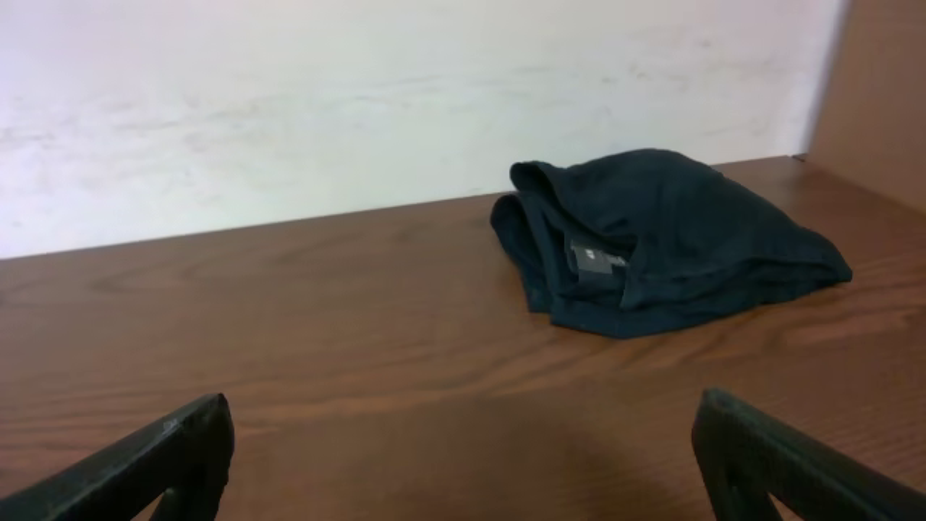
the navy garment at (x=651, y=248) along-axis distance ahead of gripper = 308 mm.
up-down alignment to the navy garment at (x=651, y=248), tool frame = Down by 92 mm.
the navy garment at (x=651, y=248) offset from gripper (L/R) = Right by 168 mm.
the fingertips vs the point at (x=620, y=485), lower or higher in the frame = Higher.
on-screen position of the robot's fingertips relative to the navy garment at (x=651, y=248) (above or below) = Below.
